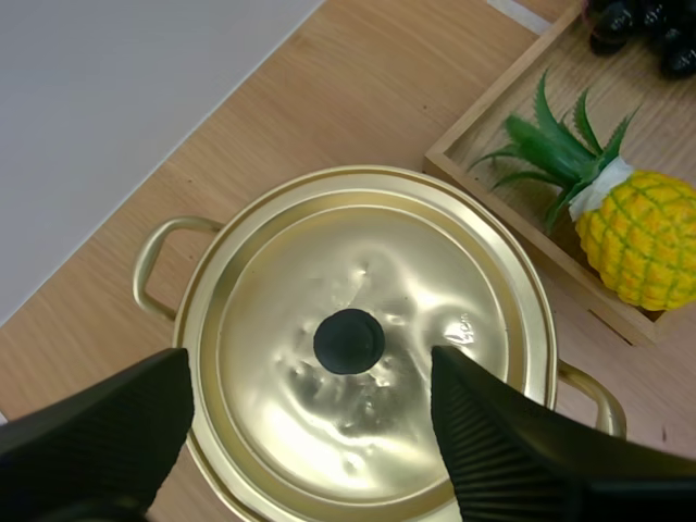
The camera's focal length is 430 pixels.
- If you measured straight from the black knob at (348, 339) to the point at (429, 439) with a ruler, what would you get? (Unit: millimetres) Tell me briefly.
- Around 57 mm.
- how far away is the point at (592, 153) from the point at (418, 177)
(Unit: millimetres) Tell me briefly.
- 92 mm
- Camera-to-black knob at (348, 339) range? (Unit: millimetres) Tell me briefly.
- Looks like 163 mm.
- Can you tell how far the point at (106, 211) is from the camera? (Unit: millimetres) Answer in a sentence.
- I'd estimate 305 mm.
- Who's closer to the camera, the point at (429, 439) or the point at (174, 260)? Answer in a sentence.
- The point at (429, 439) is closest.
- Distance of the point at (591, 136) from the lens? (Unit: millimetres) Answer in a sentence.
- The depth is 211 mm.
